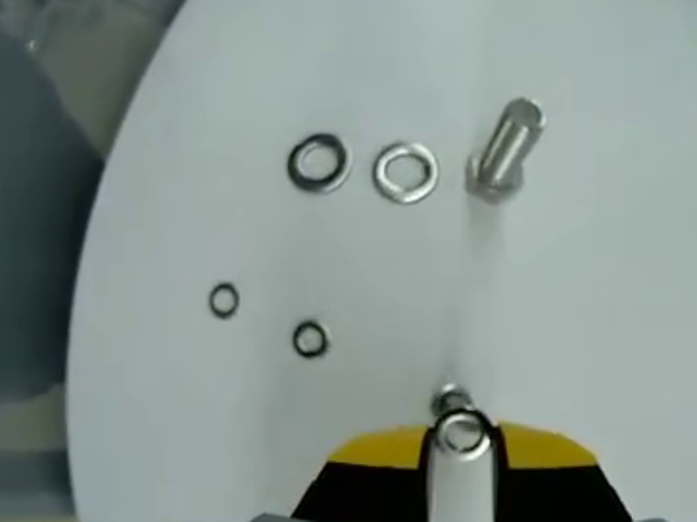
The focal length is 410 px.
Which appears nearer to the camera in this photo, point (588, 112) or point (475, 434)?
point (475, 434)

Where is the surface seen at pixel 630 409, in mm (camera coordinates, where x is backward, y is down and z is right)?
(-175, 86, 151)

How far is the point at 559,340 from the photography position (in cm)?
18.9

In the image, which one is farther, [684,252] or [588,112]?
[588,112]

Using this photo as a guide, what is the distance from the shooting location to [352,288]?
0.21m

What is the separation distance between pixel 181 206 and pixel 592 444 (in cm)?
26.9

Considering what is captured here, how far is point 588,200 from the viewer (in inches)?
8.03

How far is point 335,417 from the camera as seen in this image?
0.19 m

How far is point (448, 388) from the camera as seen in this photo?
19.1 centimetres

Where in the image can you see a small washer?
(459, 438)

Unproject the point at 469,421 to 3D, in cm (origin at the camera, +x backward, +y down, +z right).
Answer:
(-12.0, 5.2, 3.7)

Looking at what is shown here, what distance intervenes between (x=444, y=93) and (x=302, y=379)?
0.18m

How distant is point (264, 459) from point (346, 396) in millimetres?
58

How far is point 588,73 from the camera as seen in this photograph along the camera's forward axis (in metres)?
0.22

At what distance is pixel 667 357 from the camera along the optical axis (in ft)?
0.58

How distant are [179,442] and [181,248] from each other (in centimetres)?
10.8

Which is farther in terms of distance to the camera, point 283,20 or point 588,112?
point 283,20

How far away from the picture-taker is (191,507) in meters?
0.19
